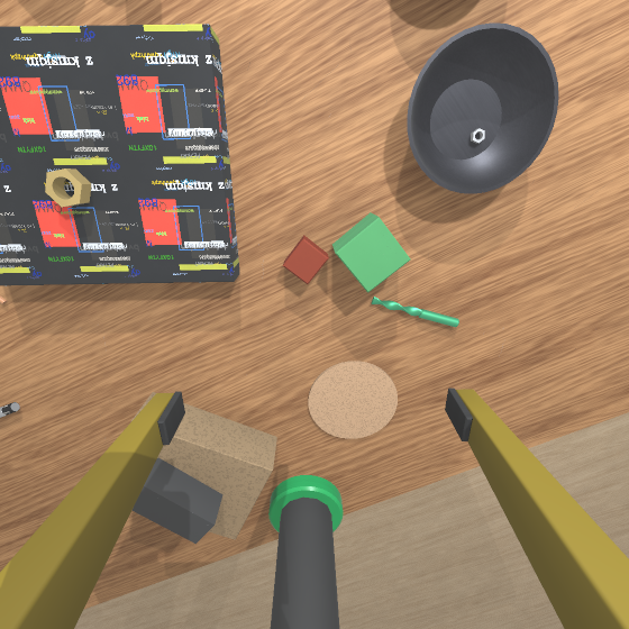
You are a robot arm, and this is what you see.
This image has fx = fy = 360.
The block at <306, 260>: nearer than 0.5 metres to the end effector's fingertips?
Yes.
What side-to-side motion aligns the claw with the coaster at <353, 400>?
Right: 0.043 metres.
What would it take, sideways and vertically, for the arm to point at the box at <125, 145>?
Left: 0.145 metres, then up: 0.092 metres.
